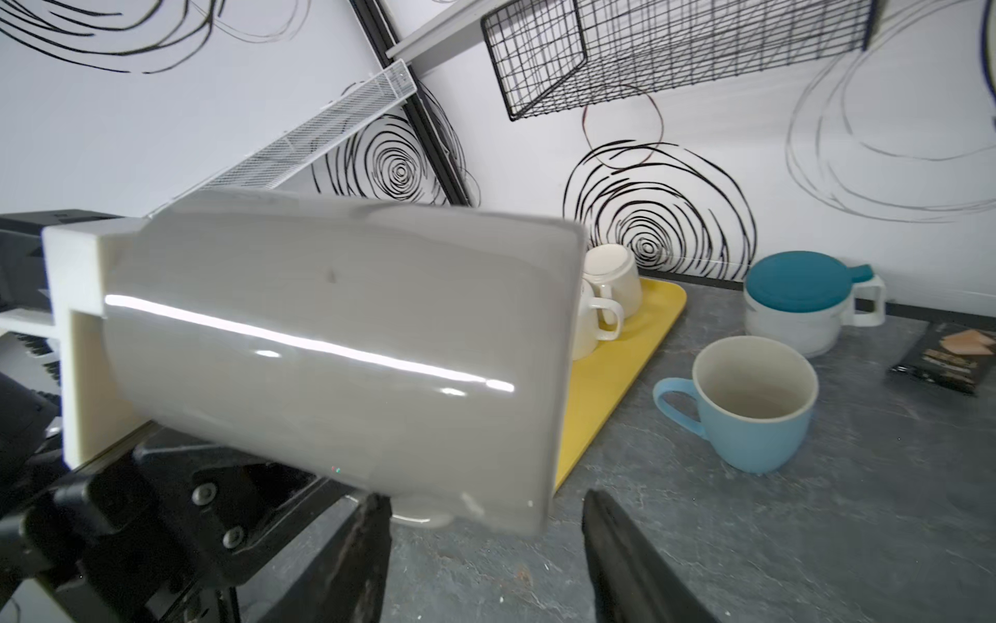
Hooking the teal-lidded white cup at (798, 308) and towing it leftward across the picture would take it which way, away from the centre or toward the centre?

toward the centre

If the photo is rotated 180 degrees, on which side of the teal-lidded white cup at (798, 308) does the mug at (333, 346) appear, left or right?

right

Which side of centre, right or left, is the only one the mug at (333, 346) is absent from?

right

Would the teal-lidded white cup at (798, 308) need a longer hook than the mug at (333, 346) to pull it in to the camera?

yes

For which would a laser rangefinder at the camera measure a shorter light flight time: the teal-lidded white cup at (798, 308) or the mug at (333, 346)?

the mug

